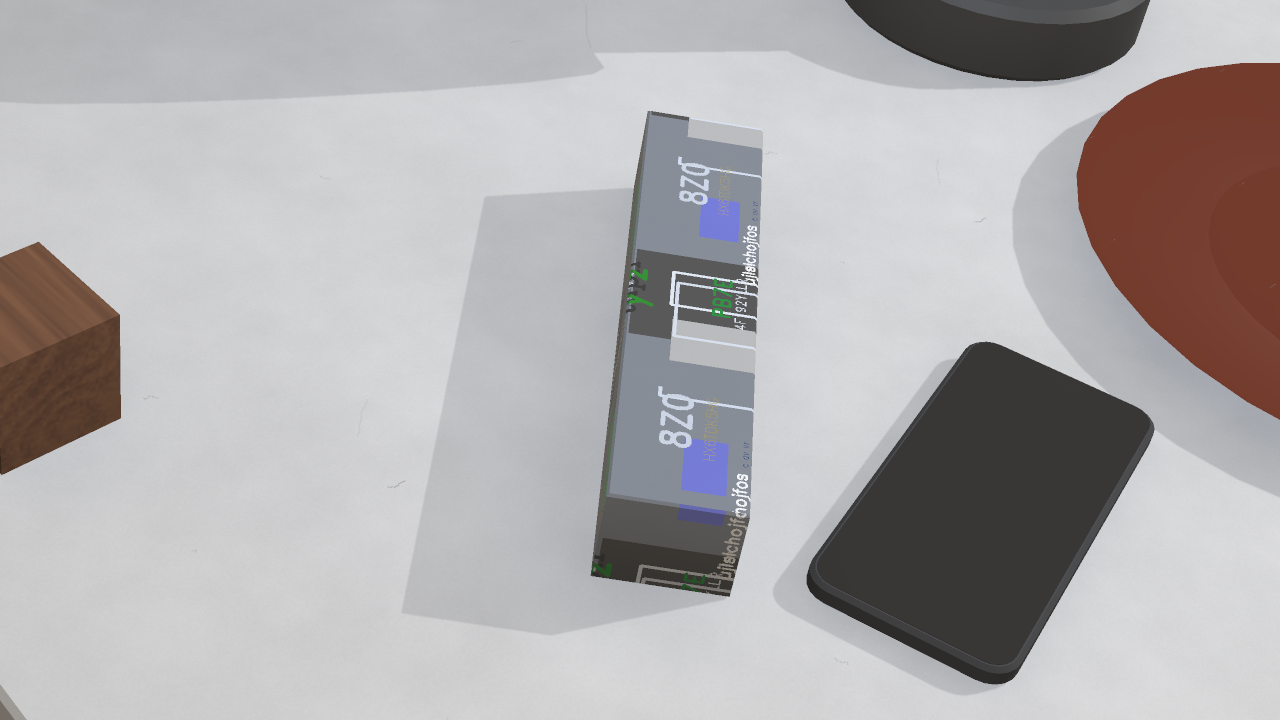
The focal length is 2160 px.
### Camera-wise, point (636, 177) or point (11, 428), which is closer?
Point (11, 428).

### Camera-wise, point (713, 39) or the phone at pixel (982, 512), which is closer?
The phone at pixel (982, 512).

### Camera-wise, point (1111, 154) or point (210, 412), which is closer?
Point (210, 412).

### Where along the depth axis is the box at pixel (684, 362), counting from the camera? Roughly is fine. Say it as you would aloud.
Sixty-eight centimetres.

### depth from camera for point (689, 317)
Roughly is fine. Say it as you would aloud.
Seventy centimetres.

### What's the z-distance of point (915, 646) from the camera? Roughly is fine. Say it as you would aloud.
Sixty-five centimetres.

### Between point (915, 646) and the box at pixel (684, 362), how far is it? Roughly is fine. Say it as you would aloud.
Eleven centimetres.

